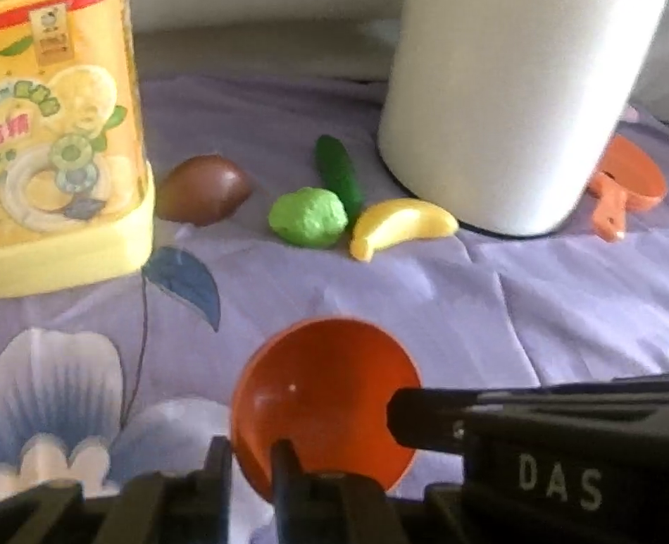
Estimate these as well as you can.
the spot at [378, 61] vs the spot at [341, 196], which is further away spot at [378, 61]
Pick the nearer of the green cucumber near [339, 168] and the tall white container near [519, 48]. tall white container
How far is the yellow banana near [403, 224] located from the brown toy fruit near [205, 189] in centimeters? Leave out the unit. 10.8
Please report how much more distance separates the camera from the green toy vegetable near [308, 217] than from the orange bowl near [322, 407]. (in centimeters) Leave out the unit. 10.1
